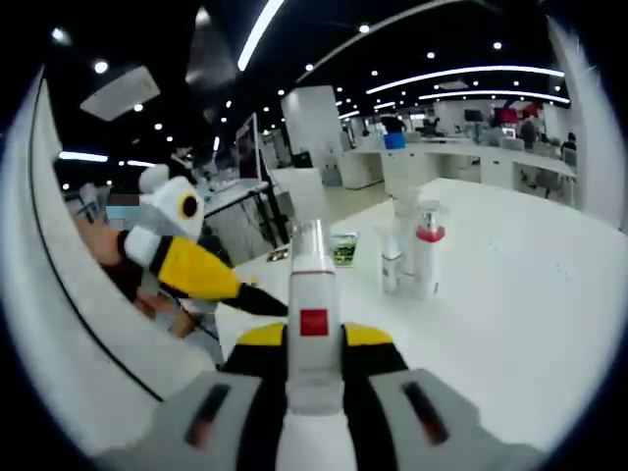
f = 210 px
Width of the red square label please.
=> 0.014 meters
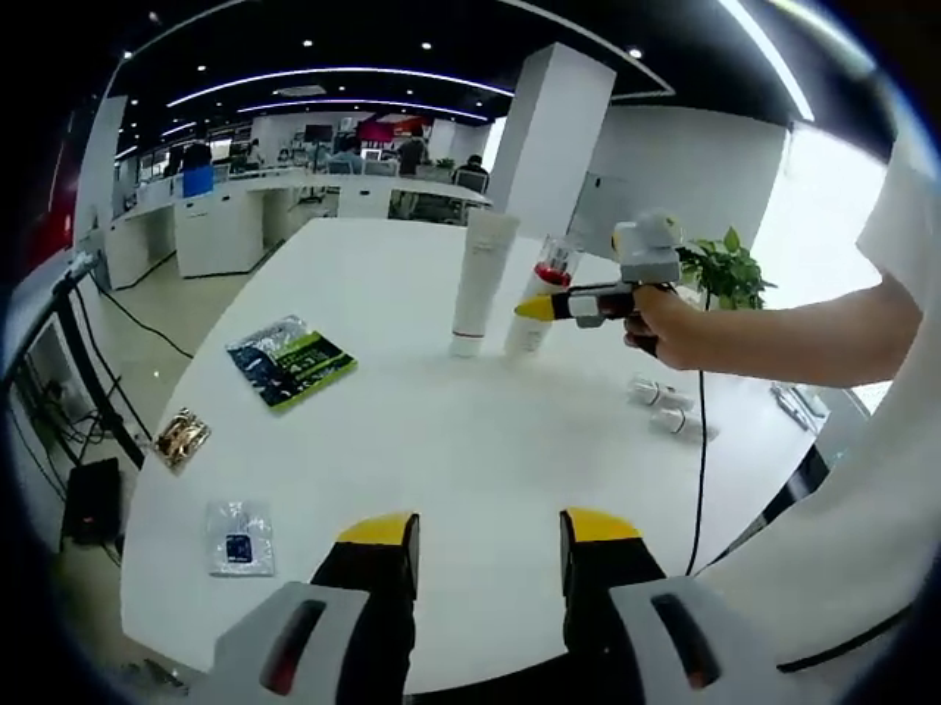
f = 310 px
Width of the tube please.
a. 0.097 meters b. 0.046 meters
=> b
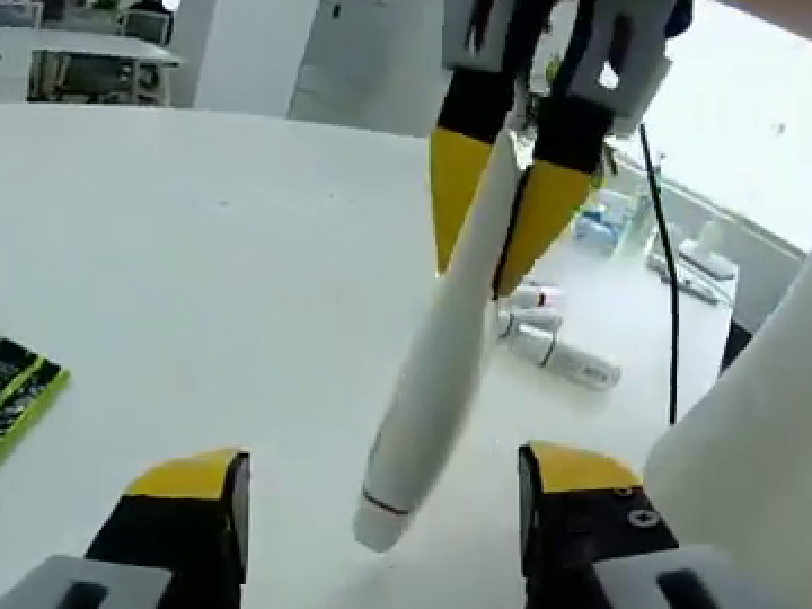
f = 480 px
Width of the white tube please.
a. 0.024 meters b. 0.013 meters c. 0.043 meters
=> a
